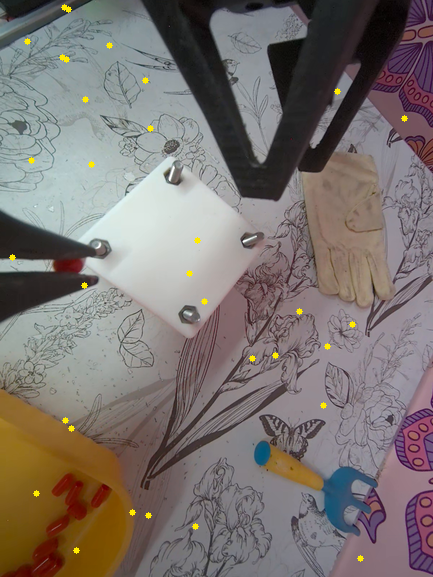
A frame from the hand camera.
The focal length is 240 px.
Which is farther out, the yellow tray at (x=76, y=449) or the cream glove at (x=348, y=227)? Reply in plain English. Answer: Probably the cream glove.
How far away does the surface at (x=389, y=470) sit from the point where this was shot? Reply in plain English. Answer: About 40.7 centimeters from the camera.
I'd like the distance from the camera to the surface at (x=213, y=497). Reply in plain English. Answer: Roughly 31.7 centimeters from the viewpoint.
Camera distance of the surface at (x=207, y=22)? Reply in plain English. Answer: Approximately 6.8 centimeters.
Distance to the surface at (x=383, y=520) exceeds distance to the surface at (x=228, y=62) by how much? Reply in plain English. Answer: By about 5.9 centimeters.
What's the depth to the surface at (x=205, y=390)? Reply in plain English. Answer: Somewhere near 31.3 centimeters.
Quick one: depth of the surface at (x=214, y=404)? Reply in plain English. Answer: 31.7 centimeters.
